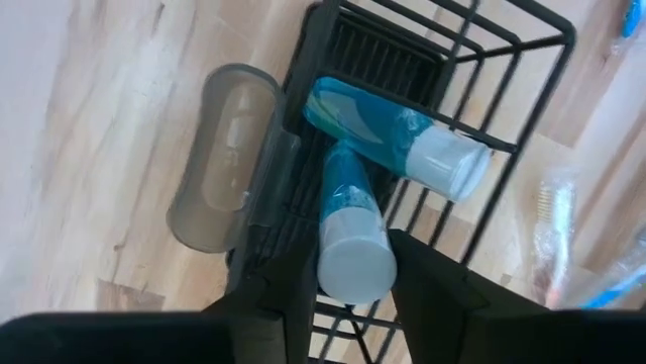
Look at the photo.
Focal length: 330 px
camera-to-point (x=133, y=192) distance	19 centimeters
far object point (x=170, y=101) vs point (x=626, y=126)	Point (x=626, y=126)
point (x=426, y=94) camera range	20 centimeters
point (x=457, y=188) range from camera	11 centimeters
distance camera to point (x=84, y=248)	19 centimeters
point (x=84, y=248) ↔ point (x=170, y=101) distance	10 centimeters
range to point (x=575, y=166)	23 centimeters
